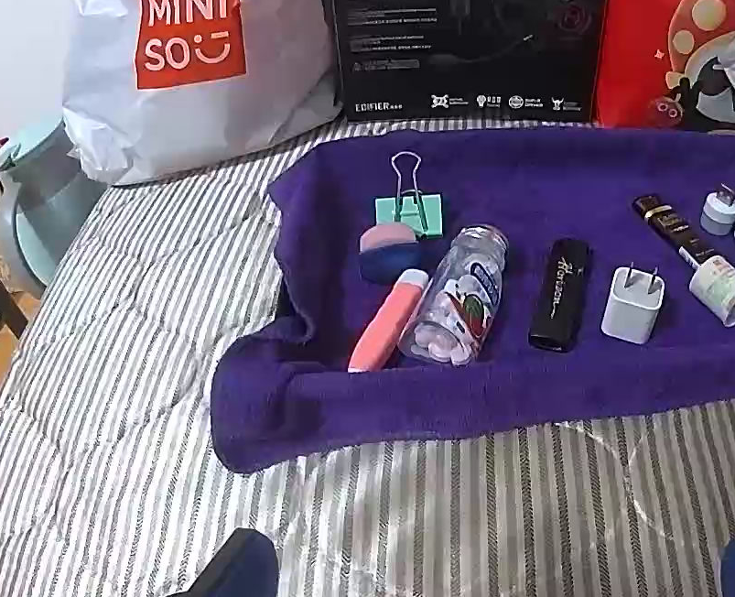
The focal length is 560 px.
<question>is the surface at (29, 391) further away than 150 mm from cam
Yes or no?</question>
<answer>Yes</answer>
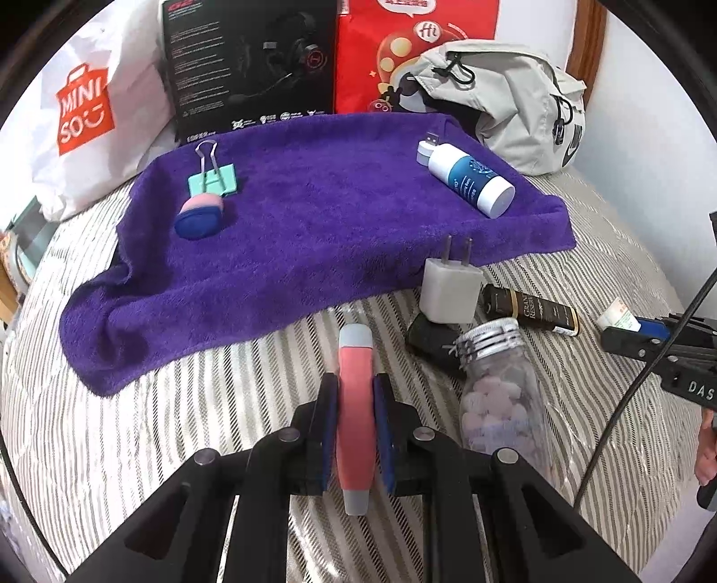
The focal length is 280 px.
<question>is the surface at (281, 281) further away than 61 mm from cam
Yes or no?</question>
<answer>Yes</answer>
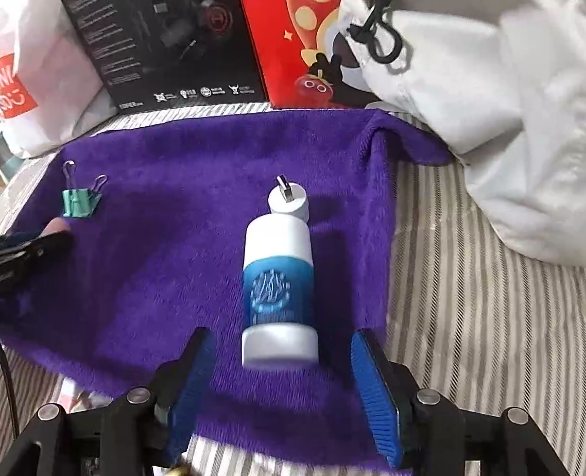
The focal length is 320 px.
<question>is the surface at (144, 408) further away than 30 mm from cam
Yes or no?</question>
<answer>Yes</answer>
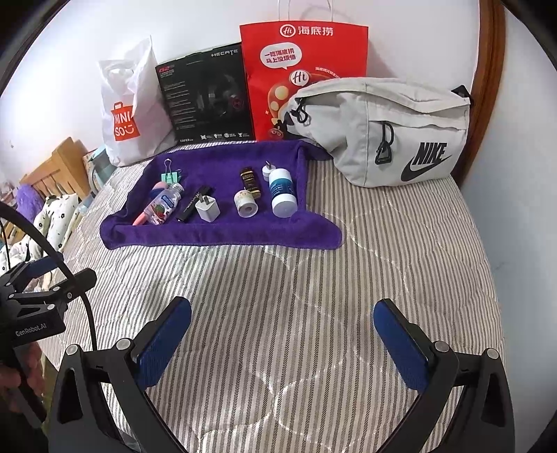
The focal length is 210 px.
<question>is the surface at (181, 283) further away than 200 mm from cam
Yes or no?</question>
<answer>Yes</answer>
